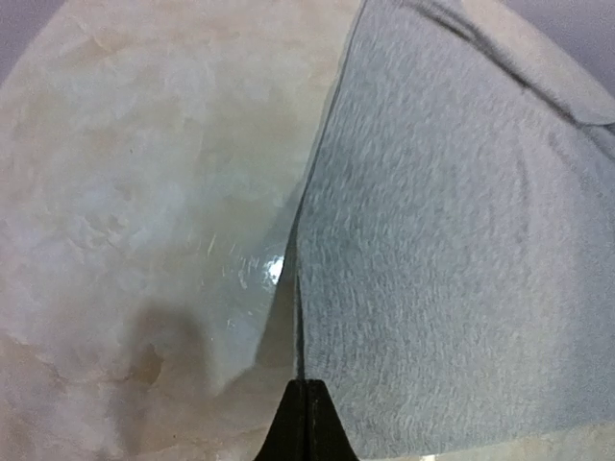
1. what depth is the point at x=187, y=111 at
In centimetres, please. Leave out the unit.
17.4
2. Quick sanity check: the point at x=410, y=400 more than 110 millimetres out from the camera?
yes
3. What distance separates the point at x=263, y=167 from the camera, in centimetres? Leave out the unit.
17.6
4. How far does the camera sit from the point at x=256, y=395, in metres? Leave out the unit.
0.145
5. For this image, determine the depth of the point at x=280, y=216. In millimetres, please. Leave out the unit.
171
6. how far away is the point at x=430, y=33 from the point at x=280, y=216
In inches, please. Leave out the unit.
8.8
